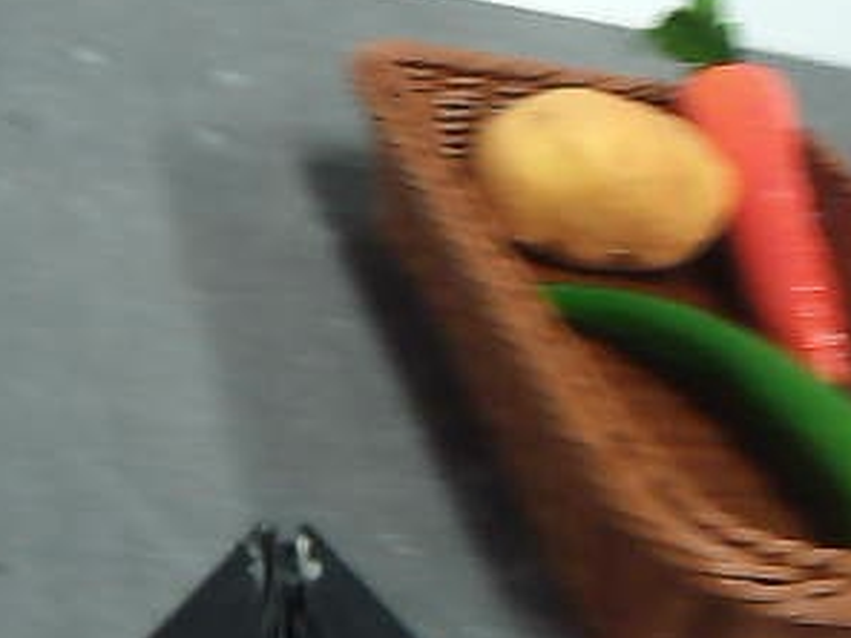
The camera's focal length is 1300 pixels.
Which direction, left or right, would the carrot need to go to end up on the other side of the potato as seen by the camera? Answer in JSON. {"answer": "left"}
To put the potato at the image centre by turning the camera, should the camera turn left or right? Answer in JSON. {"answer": "right"}
